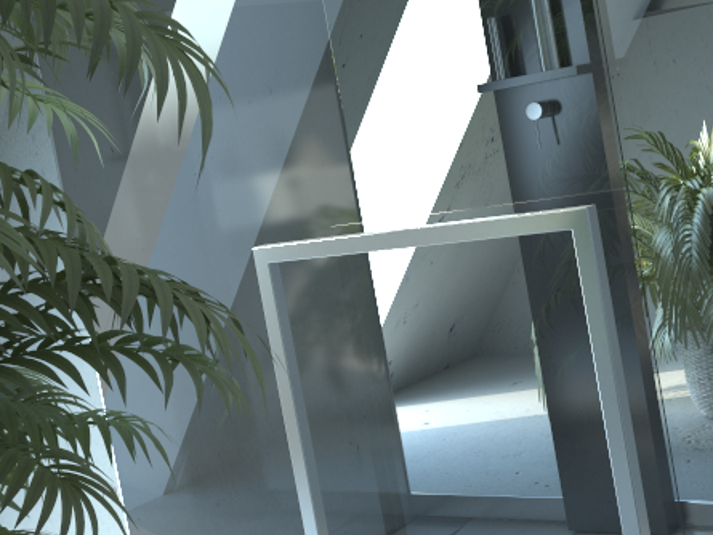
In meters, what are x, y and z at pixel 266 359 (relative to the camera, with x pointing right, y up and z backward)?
(-0.17, -0.17, -2.63)

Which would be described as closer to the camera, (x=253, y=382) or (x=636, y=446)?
(x=636, y=446)

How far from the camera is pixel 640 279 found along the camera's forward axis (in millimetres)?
2174

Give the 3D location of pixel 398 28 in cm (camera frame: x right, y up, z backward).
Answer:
(7, 39, -233)

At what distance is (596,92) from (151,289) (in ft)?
3.34

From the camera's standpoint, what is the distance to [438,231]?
2209mm

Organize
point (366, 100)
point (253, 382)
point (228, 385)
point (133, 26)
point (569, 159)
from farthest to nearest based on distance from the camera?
point (253, 382)
point (366, 100)
point (569, 159)
point (228, 385)
point (133, 26)

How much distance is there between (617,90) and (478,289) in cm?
105

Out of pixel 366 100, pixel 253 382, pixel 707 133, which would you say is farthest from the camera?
pixel 707 133

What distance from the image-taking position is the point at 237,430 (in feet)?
8.87

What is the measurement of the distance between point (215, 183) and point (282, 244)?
0.29 metres

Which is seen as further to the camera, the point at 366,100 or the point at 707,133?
the point at 707,133

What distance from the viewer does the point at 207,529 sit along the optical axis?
280 cm

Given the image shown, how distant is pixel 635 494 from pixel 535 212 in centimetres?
43

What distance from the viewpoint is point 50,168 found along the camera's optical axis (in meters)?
2.87

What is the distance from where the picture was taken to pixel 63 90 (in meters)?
2.81

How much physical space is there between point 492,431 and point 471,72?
590 millimetres

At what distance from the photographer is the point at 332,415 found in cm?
256

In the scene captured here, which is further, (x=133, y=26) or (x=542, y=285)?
(x=542, y=285)

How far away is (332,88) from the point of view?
95.7 inches

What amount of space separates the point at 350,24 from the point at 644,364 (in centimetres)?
73

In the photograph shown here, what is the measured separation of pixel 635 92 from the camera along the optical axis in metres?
3.20

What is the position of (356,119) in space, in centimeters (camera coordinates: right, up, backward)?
(0, 25, -241)
